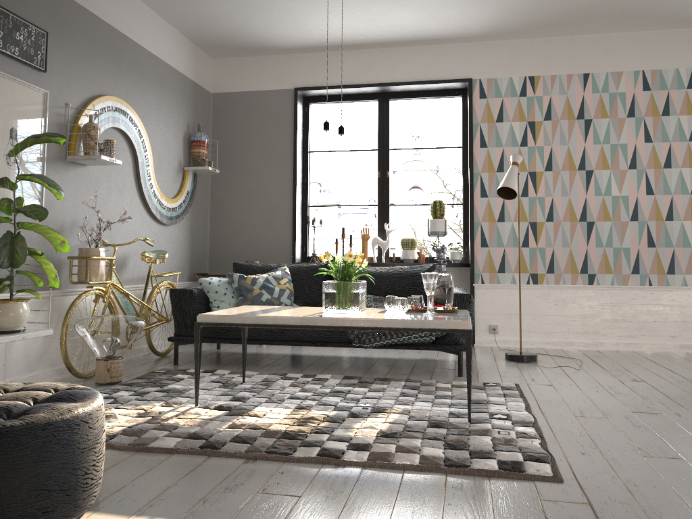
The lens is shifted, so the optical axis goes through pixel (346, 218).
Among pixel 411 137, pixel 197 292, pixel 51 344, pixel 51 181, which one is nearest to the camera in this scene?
pixel 51 181

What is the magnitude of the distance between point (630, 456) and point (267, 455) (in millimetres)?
1488

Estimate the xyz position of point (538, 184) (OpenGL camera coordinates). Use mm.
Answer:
(1858, 332, -5758)

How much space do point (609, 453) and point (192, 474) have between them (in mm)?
1696

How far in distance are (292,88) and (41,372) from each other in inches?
145

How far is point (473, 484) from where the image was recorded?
214 cm

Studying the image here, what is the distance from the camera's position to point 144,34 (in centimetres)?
514

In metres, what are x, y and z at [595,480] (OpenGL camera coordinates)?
(0.91, -0.95, -2.18)

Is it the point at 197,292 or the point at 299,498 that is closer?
the point at 299,498

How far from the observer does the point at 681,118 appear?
219 inches

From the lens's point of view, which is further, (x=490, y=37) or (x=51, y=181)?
(x=490, y=37)

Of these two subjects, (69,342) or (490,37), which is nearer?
(69,342)

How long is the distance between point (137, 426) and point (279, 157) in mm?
3863

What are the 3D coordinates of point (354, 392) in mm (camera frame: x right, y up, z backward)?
(50, -1038, -3573)

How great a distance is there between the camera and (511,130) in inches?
230

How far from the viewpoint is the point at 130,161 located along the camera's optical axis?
193 inches

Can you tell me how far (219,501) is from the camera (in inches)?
77.7

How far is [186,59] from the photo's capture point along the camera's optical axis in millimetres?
5925

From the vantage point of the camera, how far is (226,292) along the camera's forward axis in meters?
4.72

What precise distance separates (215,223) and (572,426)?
14.4ft

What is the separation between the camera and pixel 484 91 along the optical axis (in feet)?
19.4

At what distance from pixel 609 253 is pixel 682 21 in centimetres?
221

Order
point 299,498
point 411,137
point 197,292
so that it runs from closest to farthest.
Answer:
point 299,498 < point 197,292 < point 411,137
